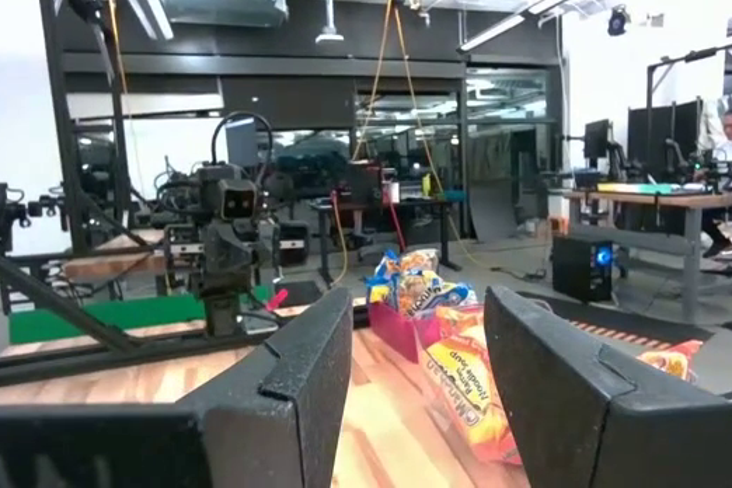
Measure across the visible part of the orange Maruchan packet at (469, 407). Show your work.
True size ≈ 12.2 cm
Edge pixels: (449, 337), (484, 460)
Size in pixels = √((484 − 449)² + (460 − 337)²) = 128 px
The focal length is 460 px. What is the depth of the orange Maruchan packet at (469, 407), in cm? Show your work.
Distance from the camera = focal length × true size / size in pixels = 460 × 12.2 / 128 = 43.8 cm
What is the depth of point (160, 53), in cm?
440.7
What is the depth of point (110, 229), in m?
2.209
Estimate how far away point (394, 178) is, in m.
4.469
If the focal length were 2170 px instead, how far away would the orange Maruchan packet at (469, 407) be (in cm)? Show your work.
Distance from the camera = focal length × true size / size in pixels = 2170 × 12.2 / 128 = 206.8 cm
